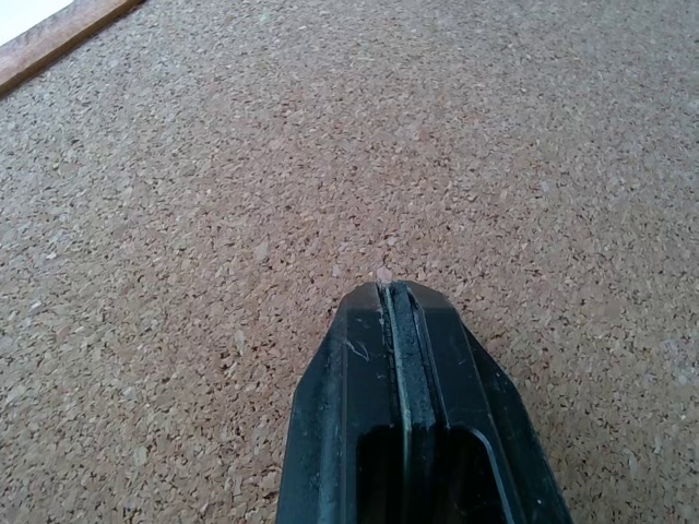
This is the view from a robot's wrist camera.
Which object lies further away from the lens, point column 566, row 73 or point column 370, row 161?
point column 566, row 73

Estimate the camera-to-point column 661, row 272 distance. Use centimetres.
11.5cm

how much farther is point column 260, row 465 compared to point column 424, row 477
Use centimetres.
2.8cm

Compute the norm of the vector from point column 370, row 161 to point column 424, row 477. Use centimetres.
9.4cm

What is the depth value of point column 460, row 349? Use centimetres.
6.9cm

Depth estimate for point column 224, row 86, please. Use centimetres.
14.8cm

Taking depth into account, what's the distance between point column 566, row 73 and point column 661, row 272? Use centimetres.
8.2cm

